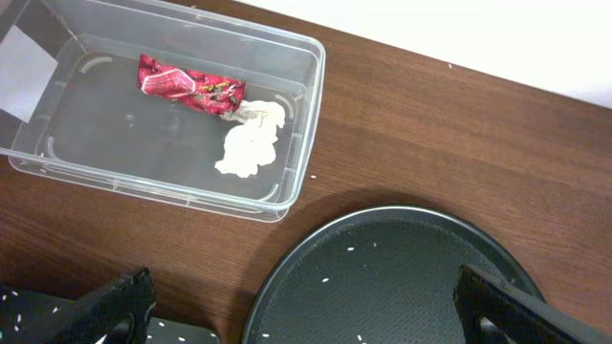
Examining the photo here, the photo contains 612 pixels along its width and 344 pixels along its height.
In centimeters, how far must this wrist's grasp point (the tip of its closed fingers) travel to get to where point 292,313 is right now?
27.4

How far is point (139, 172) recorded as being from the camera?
14.47 inches

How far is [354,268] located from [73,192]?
13.23 inches

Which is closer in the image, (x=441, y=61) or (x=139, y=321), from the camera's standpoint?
(x=139, y=321)

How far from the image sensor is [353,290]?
14.02 inches

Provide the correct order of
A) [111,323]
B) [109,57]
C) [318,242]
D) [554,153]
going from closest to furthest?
1. [111,323]
2. [318,242]
3. [109,57]
4. [554,153]

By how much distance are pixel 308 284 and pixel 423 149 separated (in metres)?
0.235

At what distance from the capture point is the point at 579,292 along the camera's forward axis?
1.289ft

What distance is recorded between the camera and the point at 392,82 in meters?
0.452

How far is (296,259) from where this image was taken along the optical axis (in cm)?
35.3

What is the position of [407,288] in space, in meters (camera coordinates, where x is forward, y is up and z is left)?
(0.365, -0.136, -0.118)

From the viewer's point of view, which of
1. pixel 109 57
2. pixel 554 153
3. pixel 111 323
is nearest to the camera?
pixel 111 323

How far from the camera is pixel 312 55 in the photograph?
34.4 centimetres

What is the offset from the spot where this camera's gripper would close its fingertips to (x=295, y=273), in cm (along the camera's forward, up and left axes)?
(25.7, -8.1, 1.3)

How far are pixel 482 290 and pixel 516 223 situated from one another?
40.5 cm

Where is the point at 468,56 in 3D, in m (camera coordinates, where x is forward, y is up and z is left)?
(0.456, 0.171, -0.238)

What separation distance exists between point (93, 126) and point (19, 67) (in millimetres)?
86

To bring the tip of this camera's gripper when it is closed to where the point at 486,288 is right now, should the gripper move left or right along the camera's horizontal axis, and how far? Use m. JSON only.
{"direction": "right", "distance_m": 0.047}

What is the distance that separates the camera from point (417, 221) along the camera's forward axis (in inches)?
15.25

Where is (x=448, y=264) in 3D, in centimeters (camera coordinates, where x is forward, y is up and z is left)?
(37.9, -11.2, -17.2)

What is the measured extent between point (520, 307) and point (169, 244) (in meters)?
0.351

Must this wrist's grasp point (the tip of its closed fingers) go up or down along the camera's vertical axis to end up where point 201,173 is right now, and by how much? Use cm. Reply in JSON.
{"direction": "up", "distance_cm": 3.3}

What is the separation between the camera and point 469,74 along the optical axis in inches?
18.65

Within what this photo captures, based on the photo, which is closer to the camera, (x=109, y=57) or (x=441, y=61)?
(x=109, y=57)

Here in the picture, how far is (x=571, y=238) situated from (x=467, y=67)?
28.1 centimetres

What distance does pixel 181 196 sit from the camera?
0.365 m
